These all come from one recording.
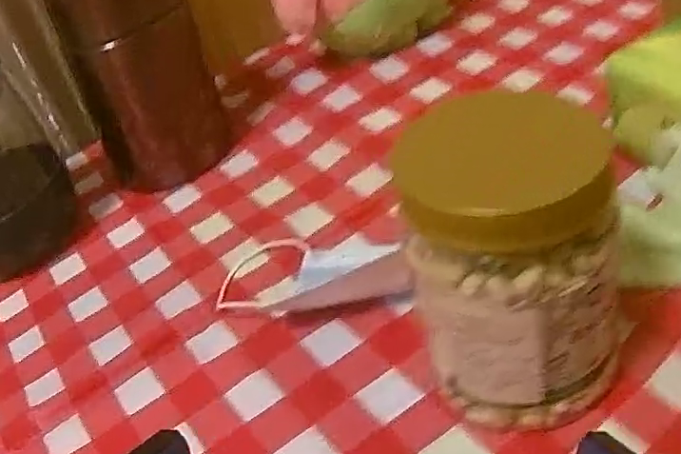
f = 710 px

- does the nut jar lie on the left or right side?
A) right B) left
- A
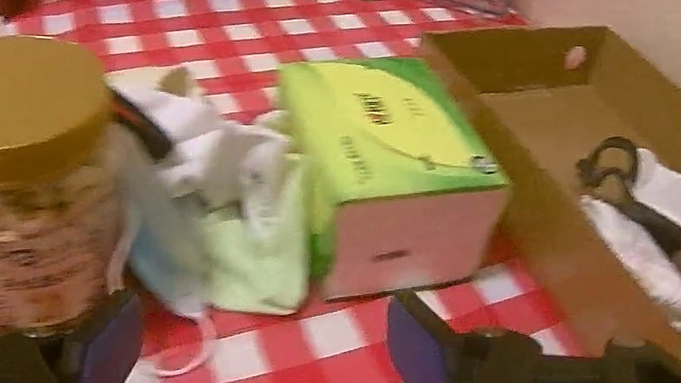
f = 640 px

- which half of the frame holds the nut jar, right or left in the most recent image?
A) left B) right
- A
